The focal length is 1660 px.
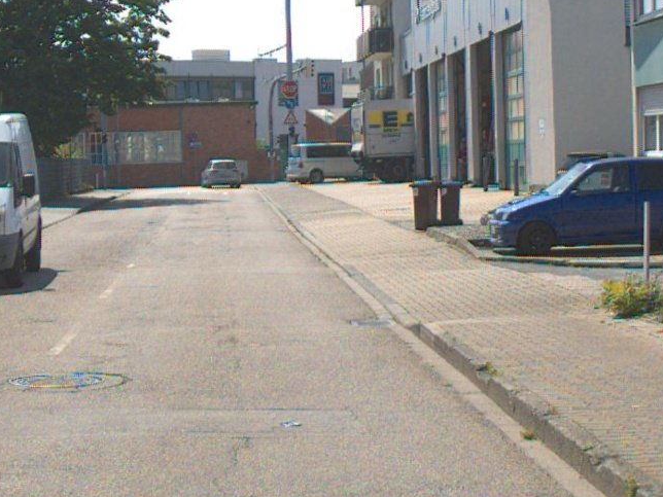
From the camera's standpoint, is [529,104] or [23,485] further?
[529,104]

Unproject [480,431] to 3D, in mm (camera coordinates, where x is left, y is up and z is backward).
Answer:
(-867, -1016, -9816)

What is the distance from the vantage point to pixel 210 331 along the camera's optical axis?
16151 millimetres

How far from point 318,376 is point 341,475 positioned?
4375 millimetres

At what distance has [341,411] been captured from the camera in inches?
425

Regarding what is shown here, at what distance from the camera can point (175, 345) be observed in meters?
14.7

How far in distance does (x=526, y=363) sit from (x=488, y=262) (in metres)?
13.0

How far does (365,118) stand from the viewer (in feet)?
248

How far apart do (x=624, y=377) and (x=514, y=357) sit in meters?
1.49

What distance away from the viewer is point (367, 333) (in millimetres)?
15924

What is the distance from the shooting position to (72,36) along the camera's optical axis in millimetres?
64363

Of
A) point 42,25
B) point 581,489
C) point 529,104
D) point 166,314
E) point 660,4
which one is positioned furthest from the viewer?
point 42,25

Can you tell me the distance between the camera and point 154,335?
15.5 m

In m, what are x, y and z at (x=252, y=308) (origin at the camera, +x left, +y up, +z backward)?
(0.90, -0.64, -18.80)

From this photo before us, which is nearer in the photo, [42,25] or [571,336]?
[571,336]

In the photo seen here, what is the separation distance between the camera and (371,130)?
75.8 metres

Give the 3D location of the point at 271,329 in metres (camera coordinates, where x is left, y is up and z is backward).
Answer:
(0.60, -0.76, -16.40)

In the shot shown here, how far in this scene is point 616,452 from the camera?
27.4ft

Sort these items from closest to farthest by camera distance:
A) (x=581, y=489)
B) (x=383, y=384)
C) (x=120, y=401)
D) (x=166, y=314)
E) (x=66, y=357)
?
1. (x=581, y=489)
2. (x=120, y=401)
3. (x=383, y=384)
4. (x=66, y=357)
5. (x=166, y=314)

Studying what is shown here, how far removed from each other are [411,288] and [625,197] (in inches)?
231

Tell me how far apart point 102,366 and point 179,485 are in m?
5.08

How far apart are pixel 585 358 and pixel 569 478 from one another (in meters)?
4.15

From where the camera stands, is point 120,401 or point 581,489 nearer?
point 581,489
